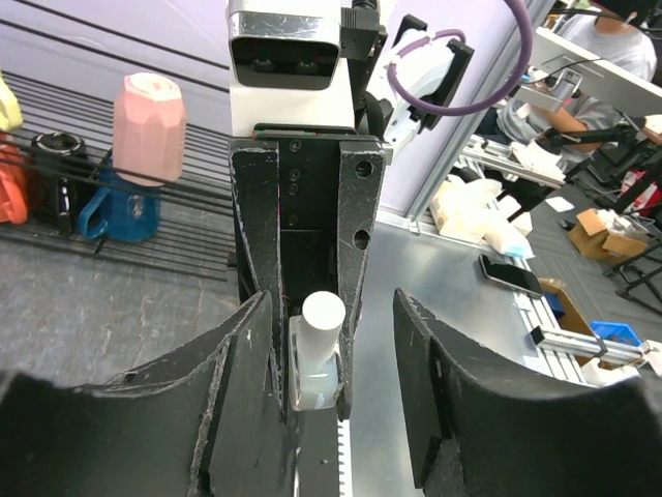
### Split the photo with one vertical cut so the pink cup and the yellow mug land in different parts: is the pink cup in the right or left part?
Right

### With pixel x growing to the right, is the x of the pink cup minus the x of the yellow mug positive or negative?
Positive

